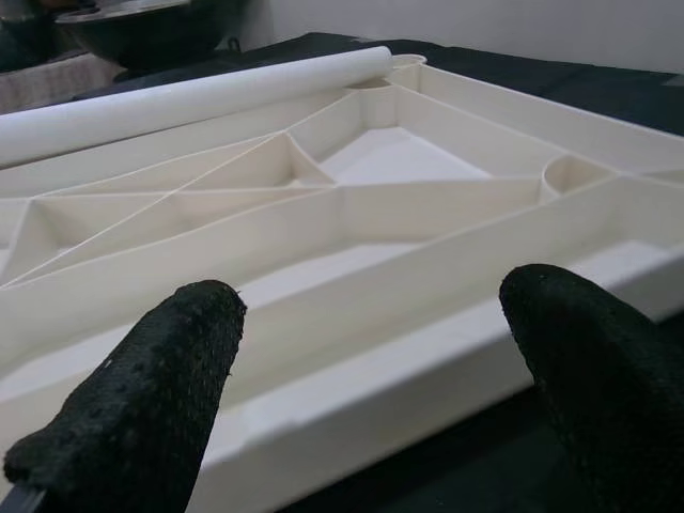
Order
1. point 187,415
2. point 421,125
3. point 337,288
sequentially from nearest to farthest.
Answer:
point 187,415
point 337,288
point 421,125

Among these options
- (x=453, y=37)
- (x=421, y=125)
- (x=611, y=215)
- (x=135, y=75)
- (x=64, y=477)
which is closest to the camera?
(x=64, y=477)

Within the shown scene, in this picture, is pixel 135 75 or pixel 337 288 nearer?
pixel 337 288

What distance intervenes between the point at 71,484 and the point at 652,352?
7.8 centimetres

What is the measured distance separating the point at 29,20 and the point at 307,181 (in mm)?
1032

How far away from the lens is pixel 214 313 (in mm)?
85

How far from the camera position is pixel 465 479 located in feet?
0.422

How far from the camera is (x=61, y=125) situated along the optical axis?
28.6 centimetres

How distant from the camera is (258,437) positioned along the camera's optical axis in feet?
0.341

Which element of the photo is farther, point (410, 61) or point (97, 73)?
point (97, 73)

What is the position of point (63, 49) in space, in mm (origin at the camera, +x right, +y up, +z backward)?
(-645, 472, -974)

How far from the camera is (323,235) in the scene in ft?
0.702

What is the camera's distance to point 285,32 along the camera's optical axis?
2.869 feet

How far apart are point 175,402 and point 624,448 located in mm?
67

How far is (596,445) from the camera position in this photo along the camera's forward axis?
2.67 inches

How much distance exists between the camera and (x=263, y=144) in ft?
0.949

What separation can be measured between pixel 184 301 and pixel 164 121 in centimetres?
26.2

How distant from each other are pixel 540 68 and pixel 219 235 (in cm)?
46.8

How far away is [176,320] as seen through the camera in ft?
0.243

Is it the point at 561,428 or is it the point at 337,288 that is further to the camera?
the point at 337,288

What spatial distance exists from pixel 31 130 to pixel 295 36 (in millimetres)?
691

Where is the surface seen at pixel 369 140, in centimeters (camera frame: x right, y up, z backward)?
(1.8, 9.2, -33.9)

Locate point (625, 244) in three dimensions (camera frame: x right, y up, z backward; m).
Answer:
(0.121, 0.005, -0.185)
